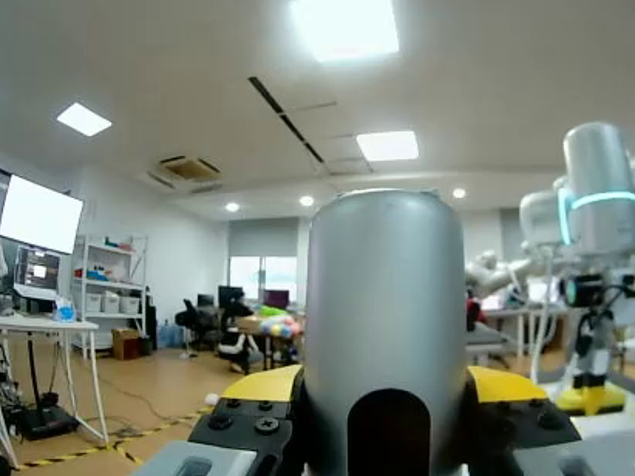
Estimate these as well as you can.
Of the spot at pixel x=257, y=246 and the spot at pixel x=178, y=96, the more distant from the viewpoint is the spot at pixel x=257, y=246.
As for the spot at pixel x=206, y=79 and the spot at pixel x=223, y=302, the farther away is the spot at pixel x=223, y=302.
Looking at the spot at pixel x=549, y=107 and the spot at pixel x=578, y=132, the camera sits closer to the spot at pixel x=578, y=132.
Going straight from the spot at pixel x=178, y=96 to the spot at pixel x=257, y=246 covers 11.6ft.
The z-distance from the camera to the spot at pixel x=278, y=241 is 18.7ft.
